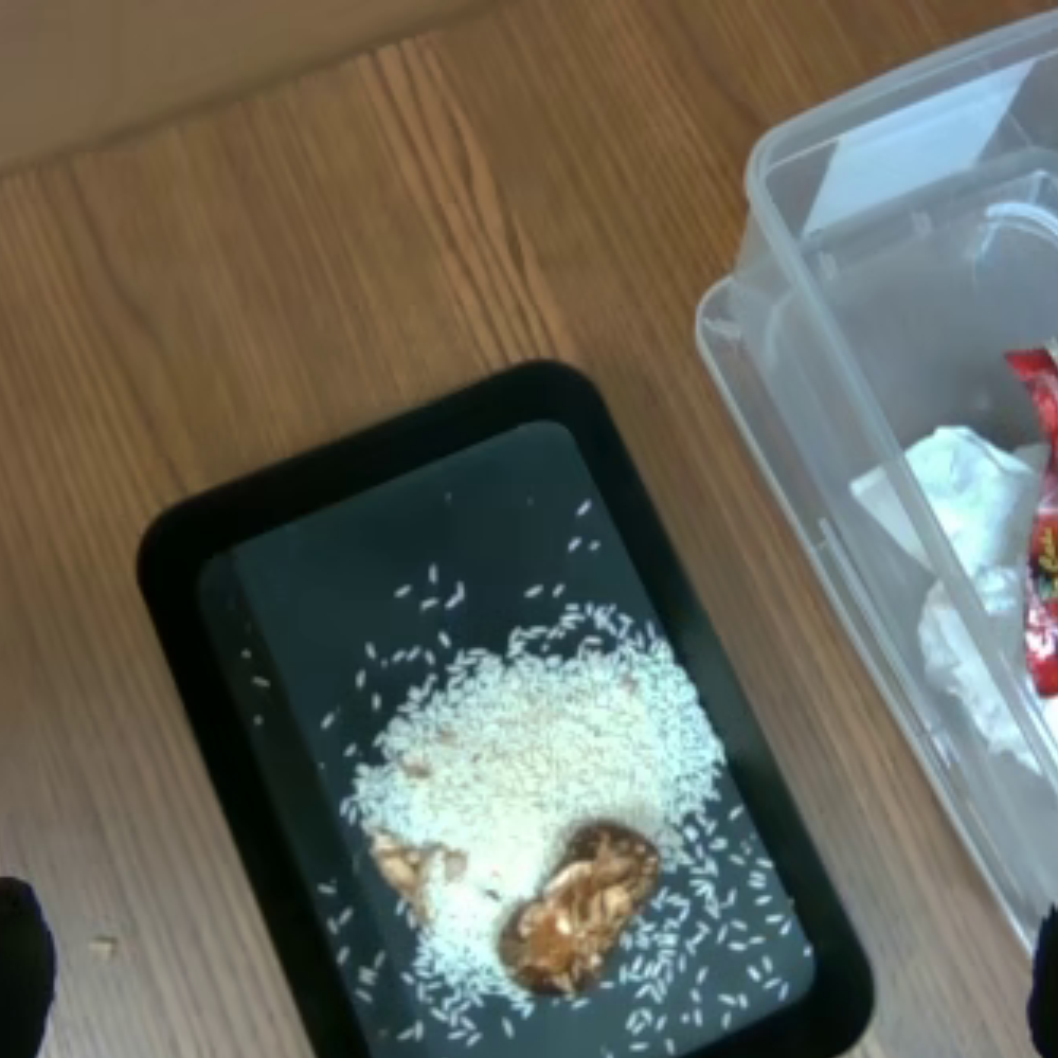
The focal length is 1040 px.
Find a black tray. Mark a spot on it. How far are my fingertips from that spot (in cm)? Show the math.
Where the fingertips would meet: pixel (537, 942), depth ≈ 9.5 cm
Black tray: pixel (290, 605), depth ≈ 41.3 cm
Forward = object depth − fingertip depth = 41.3 − 9.5 = 31.8 cm
Right of the fingertips ≈ -10.2 cm
Down from the fingertips ≈ -2.2 cm
Total distance = √(forward² + right² + down²) = √(31.8² + (-10.2)² + (-2.2)²) = 33.5 cm
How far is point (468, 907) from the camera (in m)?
0.39
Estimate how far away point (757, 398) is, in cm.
43.2
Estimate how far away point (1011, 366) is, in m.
0.40
